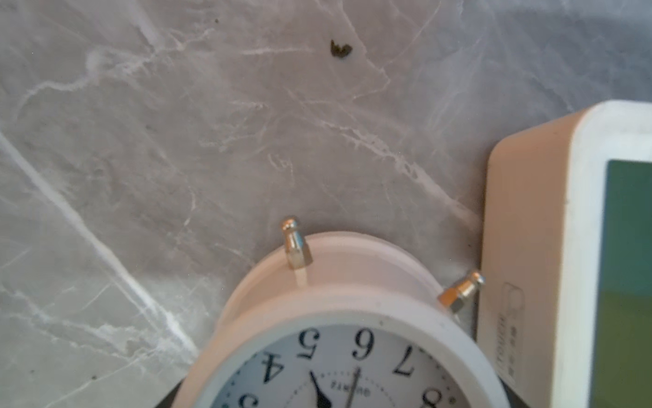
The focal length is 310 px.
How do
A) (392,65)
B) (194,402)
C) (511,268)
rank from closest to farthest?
1. (194,402)
2. (511,268)
3. (392,65)

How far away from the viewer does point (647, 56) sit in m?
0.129

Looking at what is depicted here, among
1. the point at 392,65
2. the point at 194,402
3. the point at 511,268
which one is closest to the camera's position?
the point at 194,402

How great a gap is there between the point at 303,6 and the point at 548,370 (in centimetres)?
14.8

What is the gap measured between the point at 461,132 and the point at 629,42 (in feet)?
0.271

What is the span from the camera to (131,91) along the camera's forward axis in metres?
0.131

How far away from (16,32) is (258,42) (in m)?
0.094

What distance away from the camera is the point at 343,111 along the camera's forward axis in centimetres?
13.1

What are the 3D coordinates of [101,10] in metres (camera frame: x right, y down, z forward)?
(-0.089, -0.072, 0.131)

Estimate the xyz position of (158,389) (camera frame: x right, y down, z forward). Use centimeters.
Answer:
(-6.9, 7.3, 13.3)

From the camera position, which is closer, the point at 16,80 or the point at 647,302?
the point at 647,302

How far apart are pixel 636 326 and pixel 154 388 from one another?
0.173 meters

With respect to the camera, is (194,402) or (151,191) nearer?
(194,402)

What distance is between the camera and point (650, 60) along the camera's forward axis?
0.424ft

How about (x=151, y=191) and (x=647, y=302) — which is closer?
(x=647, y=302)

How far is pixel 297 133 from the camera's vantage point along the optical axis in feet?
0.429

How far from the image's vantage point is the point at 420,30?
0.426 ft

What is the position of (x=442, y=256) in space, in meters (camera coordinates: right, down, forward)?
(0.050, 0.021, 0.131)

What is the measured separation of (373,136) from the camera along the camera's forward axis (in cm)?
13.1

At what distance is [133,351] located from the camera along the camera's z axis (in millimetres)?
133

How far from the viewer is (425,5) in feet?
0.425

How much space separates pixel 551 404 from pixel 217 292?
121 mm

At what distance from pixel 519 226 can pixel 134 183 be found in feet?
0.485
